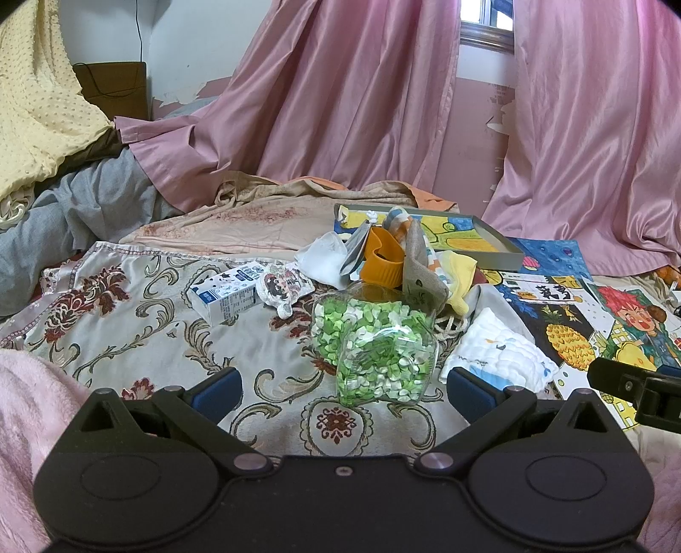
Tell me: the surface at (290, 325) or the surface at (278, 391), which is nearer the camera?
The surface at (278, 391), by the look of it.
Please estimate how far the surface at (290, 325) lies from the surface at (130, 424). (Unit: centimeters)
approx 32.9cm
Which sits further from the lens, the surface at (132, 142) or the surface at (471, 333)?
The more distant is the surface at (132, 142).
Which is farther out, the surface at (307, 135) or the surface at (130, 424)?
The surface at (307, 135), by depth.
distance camera the surface at (175, 222)
(Unit: centimeters)
The camera is 61.9cm from the surface at (175, 222).
So how far is the surface at (175, 222) from the surface at (307, 135)? (Unit: centimeters)
Around 39.4cm, point to point.
